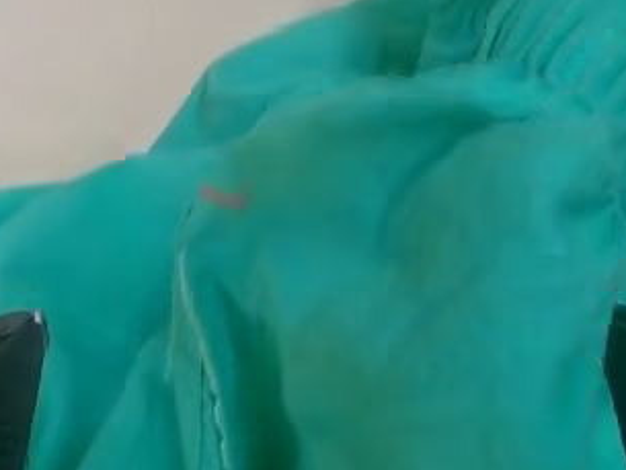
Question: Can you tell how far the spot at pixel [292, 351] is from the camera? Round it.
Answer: ~0.10 m

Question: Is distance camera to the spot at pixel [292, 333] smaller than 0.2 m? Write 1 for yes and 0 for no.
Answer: 1

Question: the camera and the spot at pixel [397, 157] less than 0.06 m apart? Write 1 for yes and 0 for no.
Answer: 0

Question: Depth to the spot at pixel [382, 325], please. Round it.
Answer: ~0.09 m

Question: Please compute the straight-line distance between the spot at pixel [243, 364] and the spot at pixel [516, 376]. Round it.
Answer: ~0.04 m

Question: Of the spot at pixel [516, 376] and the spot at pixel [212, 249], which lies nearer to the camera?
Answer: The spot at pixel [516, 376]

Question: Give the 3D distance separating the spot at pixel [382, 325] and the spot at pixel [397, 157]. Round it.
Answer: ~0.02 m

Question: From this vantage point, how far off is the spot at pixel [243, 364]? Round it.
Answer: ~0.10 m

